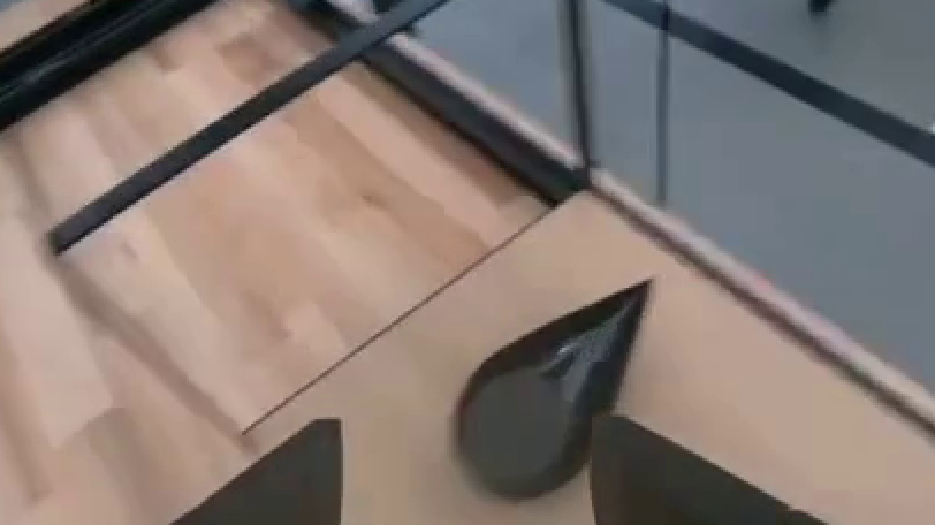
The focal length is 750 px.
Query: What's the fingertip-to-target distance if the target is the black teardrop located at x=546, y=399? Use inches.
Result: 7.0 in
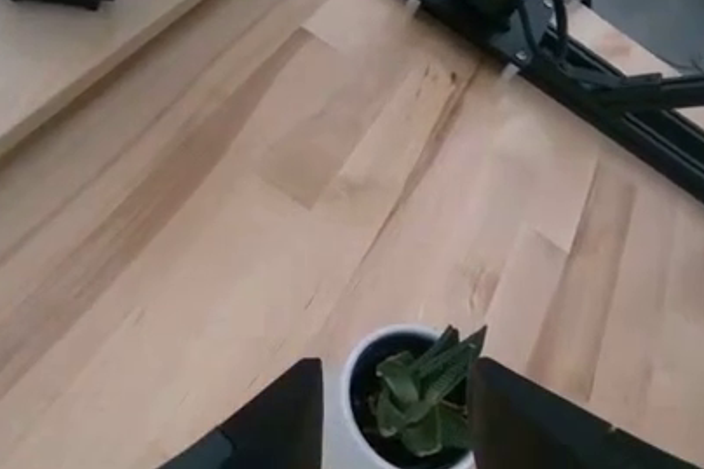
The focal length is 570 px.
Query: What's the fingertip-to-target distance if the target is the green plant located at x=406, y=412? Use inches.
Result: 5.6 in
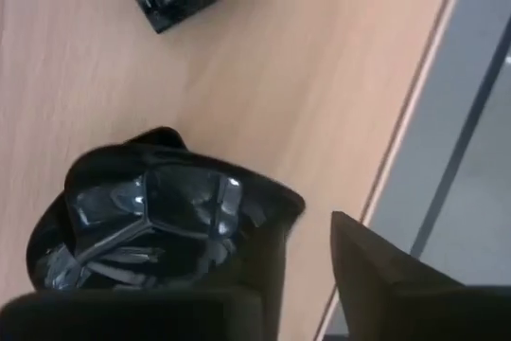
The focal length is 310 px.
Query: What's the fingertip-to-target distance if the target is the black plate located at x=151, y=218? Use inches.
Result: 2.2 in
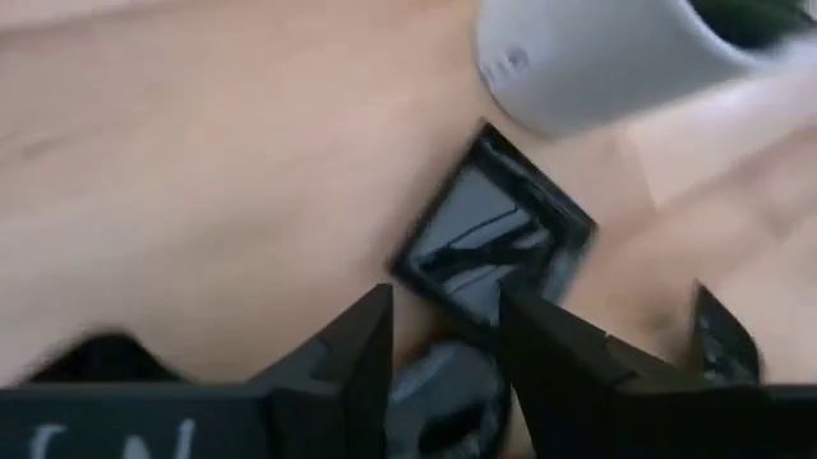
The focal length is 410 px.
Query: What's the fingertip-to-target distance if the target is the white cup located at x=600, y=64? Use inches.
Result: 3.2 in
